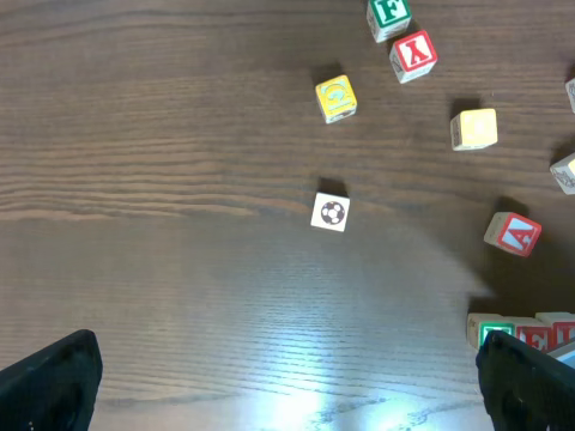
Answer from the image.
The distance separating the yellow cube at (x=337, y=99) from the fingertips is 11.6 inches.
